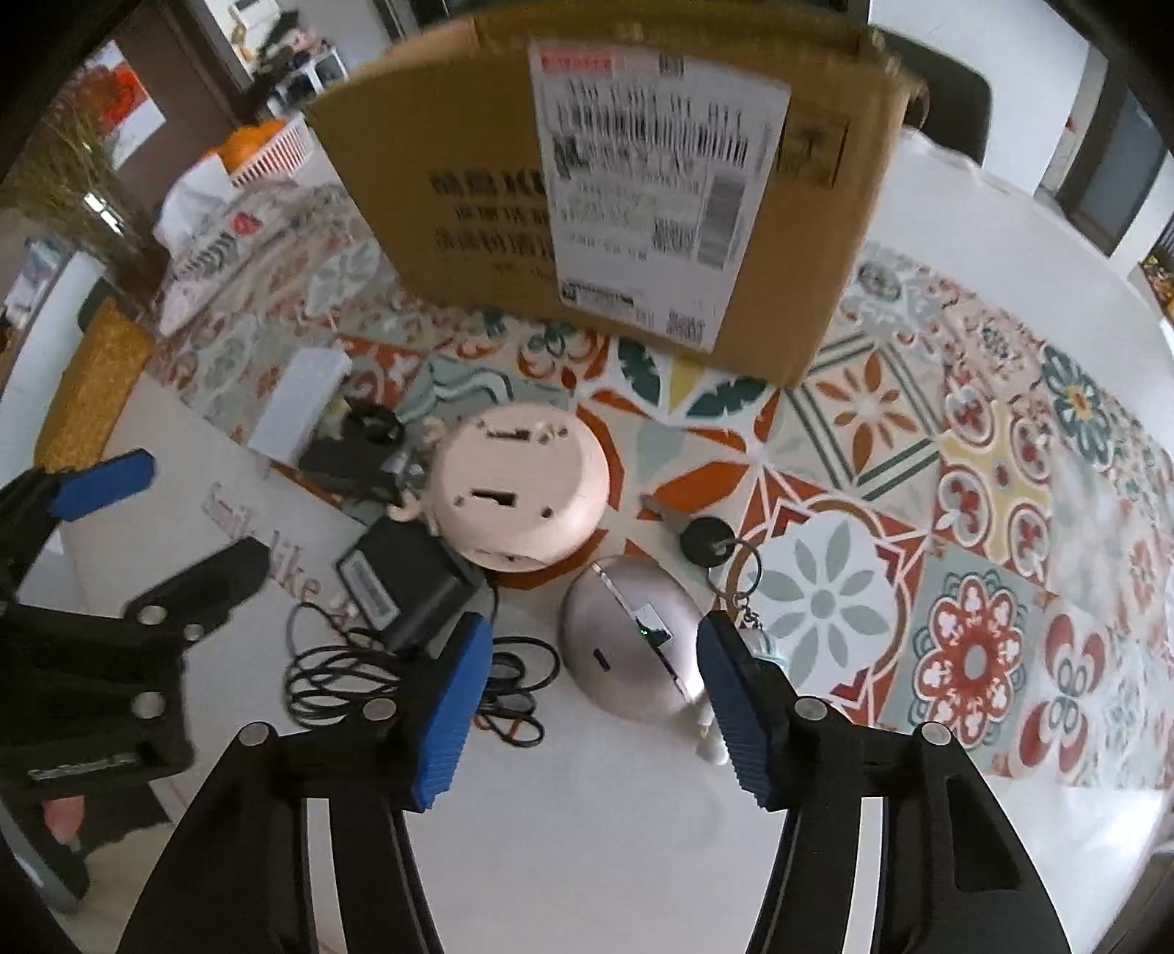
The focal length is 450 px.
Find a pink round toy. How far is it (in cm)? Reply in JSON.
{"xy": [522, 500], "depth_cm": 16.3}
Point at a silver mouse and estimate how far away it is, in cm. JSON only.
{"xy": [624, 661], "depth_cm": 14.7}
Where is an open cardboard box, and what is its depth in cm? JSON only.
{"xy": [588, 184], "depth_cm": 13.1}
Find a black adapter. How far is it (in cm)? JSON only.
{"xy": [404, 580], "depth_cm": 16.5}
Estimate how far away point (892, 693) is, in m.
0.151
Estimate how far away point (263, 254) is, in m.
0.336
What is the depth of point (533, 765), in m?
0.166
